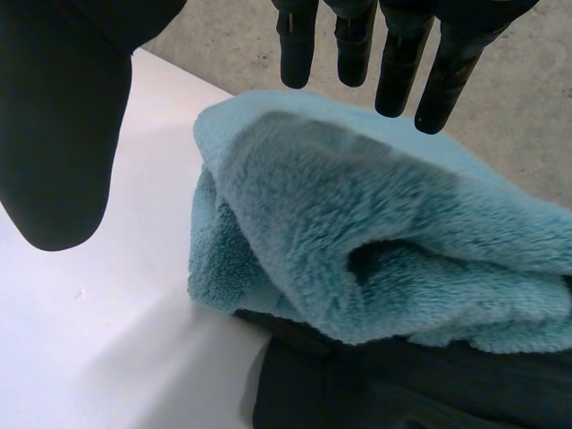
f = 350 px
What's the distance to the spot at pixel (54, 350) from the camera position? Around 0.142 m.
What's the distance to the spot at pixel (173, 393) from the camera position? Around 0.148 m.
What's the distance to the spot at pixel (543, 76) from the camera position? Around 0.452 m.
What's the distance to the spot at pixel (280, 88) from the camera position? Around 0.575 m.
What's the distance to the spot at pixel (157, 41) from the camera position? Around 0.619 m.
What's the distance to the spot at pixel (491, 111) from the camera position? Around 0.486 m.
